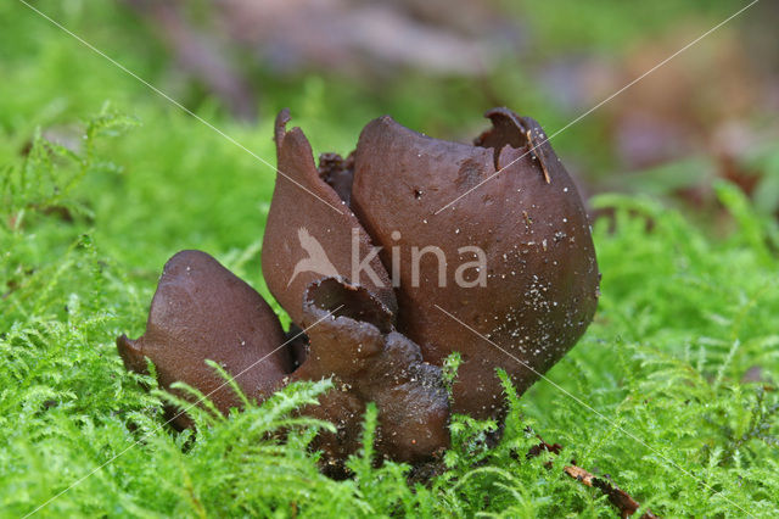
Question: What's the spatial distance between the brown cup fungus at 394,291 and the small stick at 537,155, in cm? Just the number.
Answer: 2.8

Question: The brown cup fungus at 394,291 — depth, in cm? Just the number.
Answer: 15.6

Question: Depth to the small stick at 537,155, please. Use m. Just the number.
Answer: 0.152

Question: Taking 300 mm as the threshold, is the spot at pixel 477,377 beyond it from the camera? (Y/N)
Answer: N

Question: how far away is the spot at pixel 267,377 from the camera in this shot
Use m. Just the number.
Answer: 0.157

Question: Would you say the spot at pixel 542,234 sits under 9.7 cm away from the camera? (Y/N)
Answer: N

